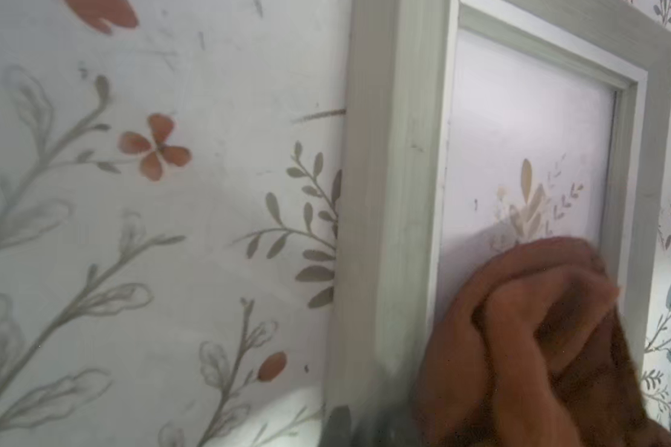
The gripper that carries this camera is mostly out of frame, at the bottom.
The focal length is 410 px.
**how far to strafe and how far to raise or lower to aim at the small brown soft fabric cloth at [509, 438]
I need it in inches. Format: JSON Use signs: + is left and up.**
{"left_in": -1.2, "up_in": 0.0}

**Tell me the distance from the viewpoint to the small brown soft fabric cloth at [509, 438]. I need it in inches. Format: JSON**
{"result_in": 3.7}

